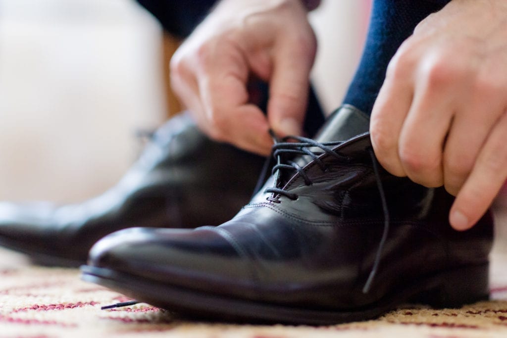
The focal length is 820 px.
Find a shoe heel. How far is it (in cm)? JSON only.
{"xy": [458, 288], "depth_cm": 59.3}
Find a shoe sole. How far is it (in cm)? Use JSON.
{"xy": [270, 313], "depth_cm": 49.3}
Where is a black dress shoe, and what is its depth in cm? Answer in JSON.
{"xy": [310, 243], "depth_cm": 52.7}
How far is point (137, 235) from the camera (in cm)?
49.8
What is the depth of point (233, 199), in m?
0.807
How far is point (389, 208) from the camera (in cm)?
56.3
